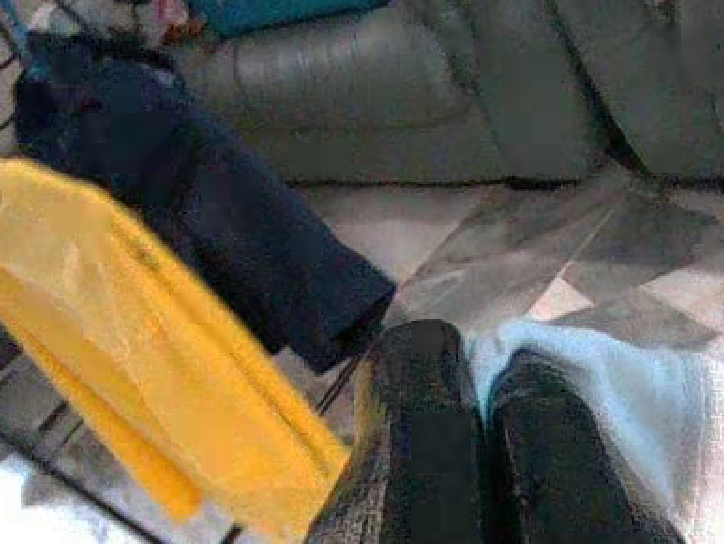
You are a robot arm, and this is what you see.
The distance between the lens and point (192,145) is 62.0 cm.
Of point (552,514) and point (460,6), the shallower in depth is point (552,514).
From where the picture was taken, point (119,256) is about 53.0 cm away.
